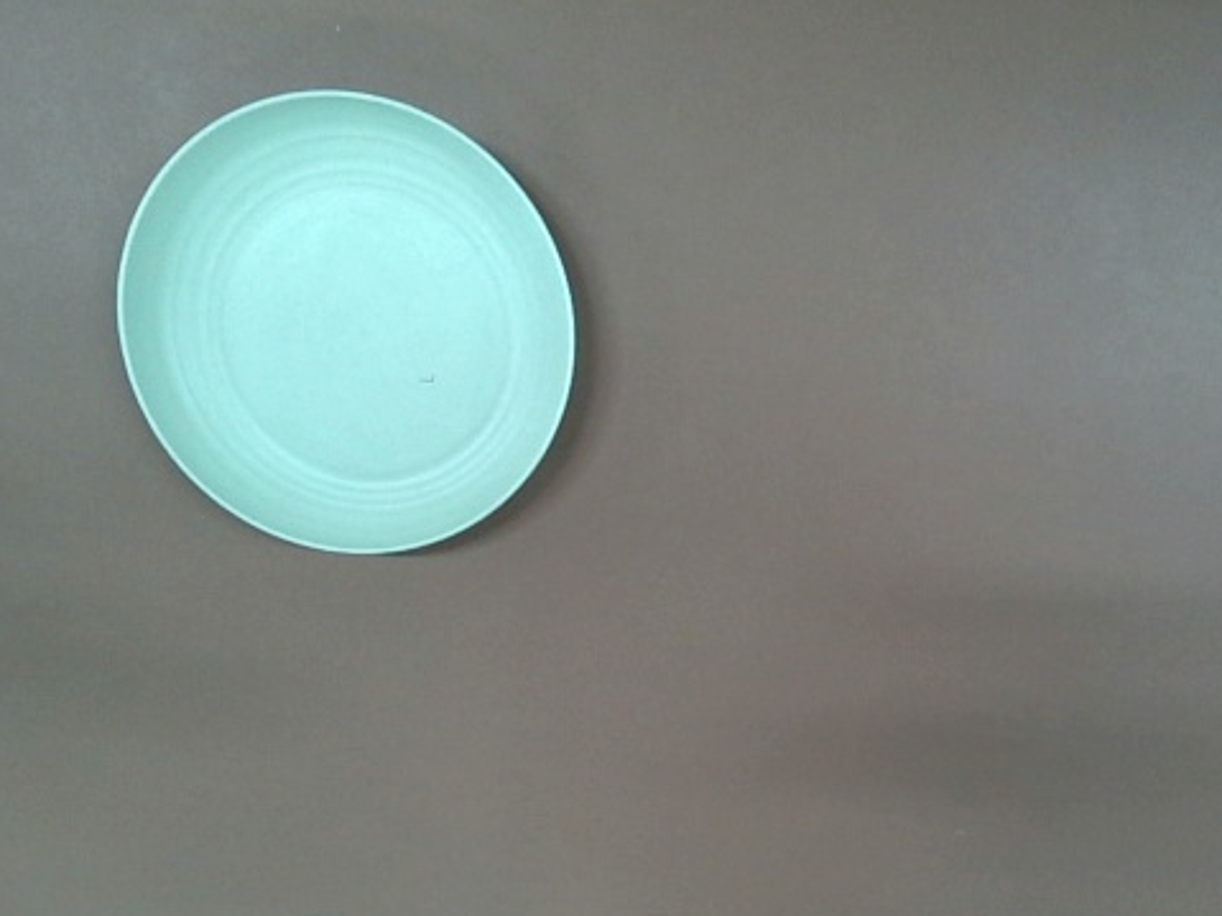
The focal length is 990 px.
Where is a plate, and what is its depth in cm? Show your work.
Location: (348, 302)
Endpoints: (177, 153), (515, 491)
Span in the image = sqrt((515 - 177)^2 + (491 - 153)^2) = 478 px
True span ≈ 22.6 cm
Distance = focal length * true span / span in the image = 990 * 22.6 / 478 = 46.8 cm
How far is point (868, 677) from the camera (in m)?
0.58
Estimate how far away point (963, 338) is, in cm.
53.4
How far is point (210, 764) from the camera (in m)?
0.57
